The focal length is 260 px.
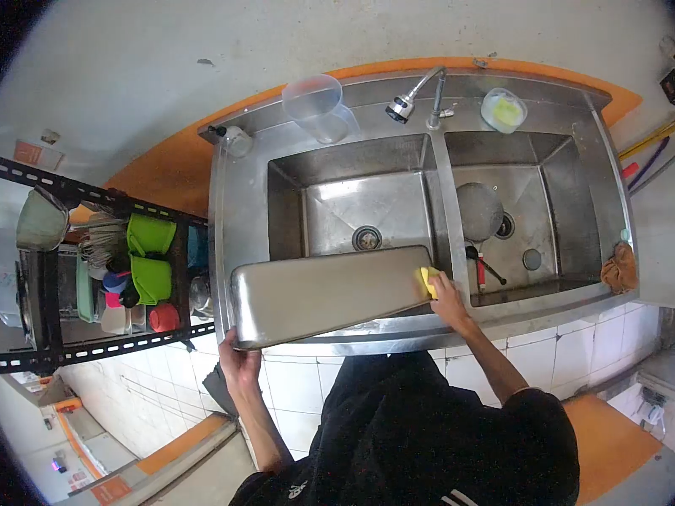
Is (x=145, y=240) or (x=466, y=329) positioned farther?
(x=145, y=240)

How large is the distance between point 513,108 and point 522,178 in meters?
0.38

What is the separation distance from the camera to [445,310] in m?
0.54

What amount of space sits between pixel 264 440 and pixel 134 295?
0.55m

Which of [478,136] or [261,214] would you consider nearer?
[261,214]

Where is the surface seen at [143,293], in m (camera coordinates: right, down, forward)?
(-0.556, 0.112, 0.575)

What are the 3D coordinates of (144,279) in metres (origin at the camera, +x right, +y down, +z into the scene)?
(-0.549, 0.071, 0.578)

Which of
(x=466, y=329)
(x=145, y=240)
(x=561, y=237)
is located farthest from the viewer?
(x=561, y=237)

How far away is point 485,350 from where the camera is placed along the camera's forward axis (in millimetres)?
448

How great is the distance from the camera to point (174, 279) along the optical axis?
699 mm

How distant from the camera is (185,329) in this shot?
0.67 meters

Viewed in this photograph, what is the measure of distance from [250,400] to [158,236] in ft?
1.95

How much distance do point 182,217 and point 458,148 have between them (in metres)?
1.01

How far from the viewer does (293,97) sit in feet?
2.08

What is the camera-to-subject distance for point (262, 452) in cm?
32.8

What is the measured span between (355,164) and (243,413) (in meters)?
0.83

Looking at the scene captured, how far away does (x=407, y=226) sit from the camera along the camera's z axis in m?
0.94

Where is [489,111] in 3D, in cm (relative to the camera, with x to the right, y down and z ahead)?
(44.1, -42.5, 58.1)

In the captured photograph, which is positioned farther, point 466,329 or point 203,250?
point 203,250

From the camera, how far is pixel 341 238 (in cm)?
101.1

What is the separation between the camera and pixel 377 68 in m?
0.55

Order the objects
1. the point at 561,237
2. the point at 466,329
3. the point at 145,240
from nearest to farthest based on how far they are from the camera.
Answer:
the point at 466,329 → the point at 145,240 → the point at 561,237

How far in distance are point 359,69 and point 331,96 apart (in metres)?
0.12
